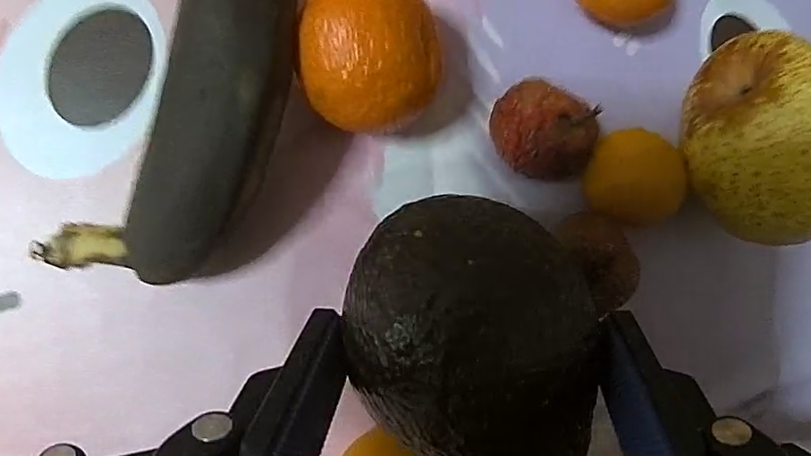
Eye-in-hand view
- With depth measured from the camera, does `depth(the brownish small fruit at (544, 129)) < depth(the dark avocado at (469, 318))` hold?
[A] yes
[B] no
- [B]
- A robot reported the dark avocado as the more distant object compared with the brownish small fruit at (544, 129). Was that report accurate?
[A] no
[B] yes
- [A]
